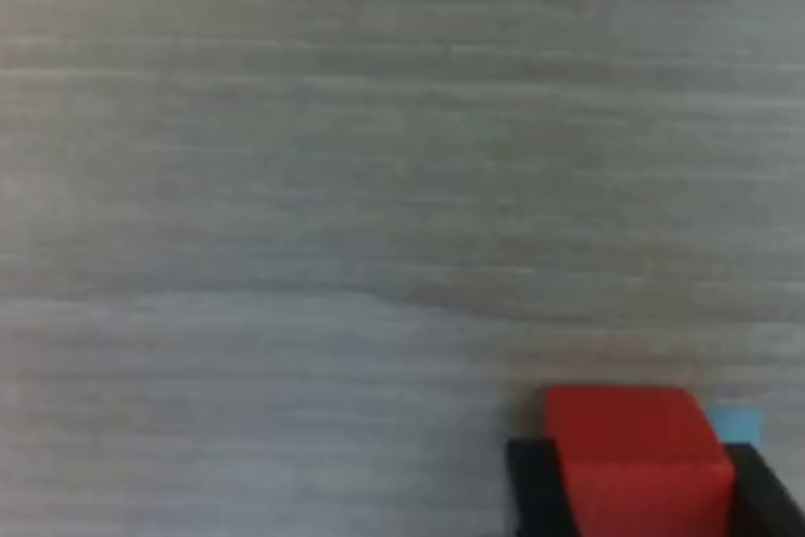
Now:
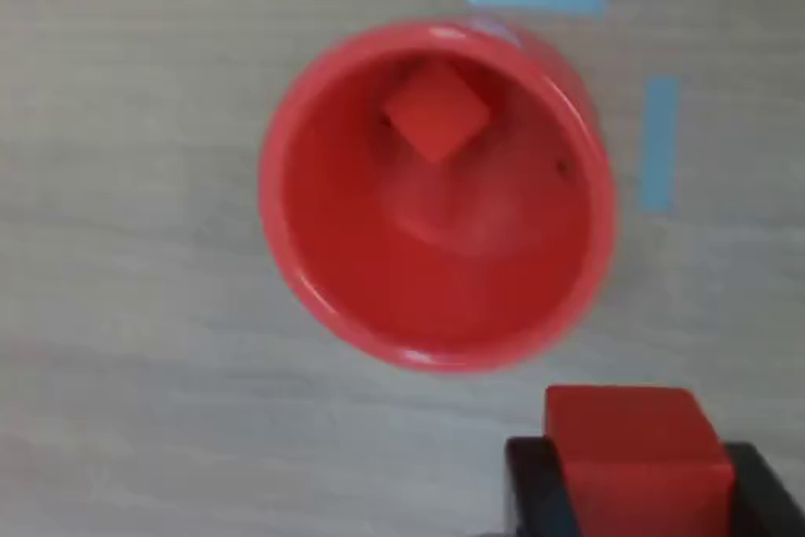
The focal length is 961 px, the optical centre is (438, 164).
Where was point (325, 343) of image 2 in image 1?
out of view
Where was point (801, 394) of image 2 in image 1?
out of view
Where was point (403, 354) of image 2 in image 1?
out of view
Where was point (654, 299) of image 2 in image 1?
out of view
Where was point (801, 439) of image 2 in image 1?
out of view
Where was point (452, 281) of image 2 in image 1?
out of view
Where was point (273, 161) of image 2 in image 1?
out of view
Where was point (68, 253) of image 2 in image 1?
out of view
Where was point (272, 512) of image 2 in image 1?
out of view
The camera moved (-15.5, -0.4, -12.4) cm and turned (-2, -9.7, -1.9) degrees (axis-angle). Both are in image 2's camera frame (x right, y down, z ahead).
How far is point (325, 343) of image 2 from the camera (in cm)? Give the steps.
Match in image 1: out of view, so can't triangulate
Estimated depth ≈ 35.7 cm
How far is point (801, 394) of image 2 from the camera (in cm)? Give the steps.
Match in image 1: out of view, so can't triangulate
Estimated depth ≈ 32.1 cm
